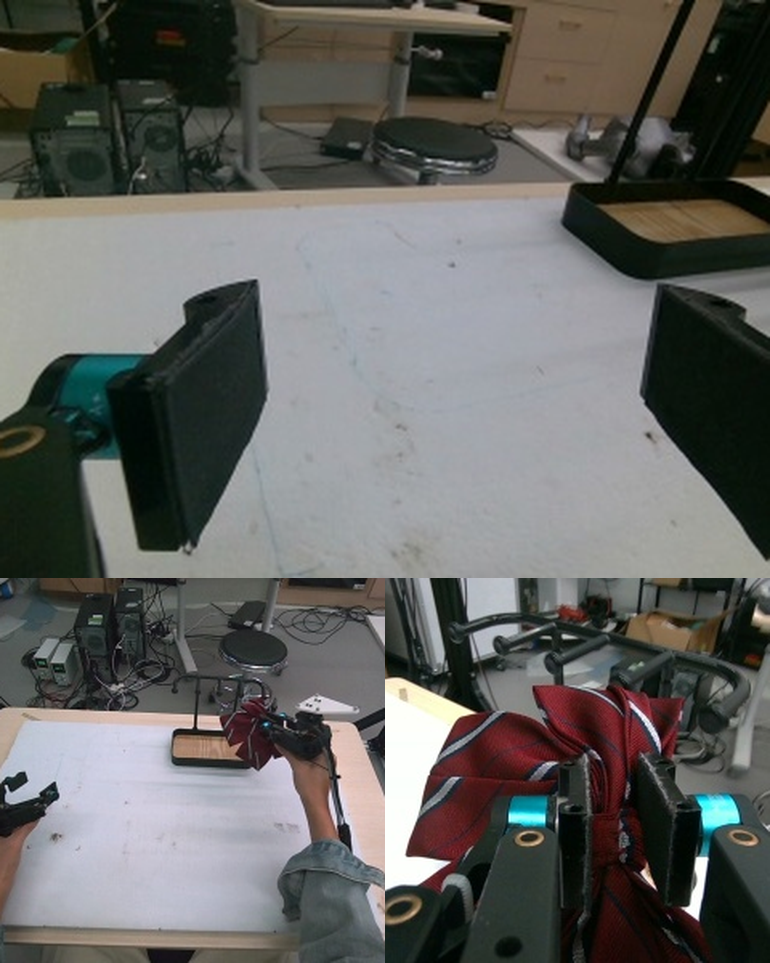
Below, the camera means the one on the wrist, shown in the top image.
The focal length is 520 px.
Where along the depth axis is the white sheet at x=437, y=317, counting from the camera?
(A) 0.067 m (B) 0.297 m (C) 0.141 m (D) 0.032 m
B
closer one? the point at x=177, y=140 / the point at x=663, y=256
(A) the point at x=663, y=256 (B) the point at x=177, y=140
A
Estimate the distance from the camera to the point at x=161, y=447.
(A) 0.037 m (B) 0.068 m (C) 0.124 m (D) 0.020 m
B
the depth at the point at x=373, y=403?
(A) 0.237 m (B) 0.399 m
A
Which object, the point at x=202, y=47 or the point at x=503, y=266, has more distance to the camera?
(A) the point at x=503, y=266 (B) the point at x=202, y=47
B
